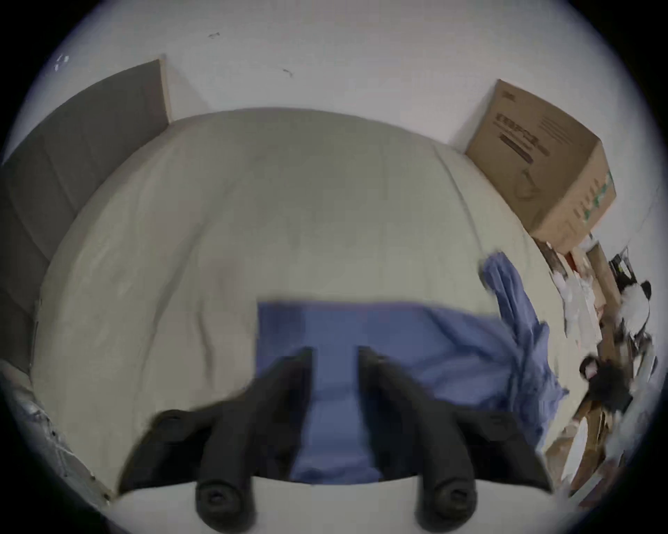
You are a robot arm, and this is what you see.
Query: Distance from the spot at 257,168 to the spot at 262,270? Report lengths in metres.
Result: 0.240
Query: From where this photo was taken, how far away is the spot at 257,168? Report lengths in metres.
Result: 0.340
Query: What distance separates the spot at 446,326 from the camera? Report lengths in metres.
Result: 0.218
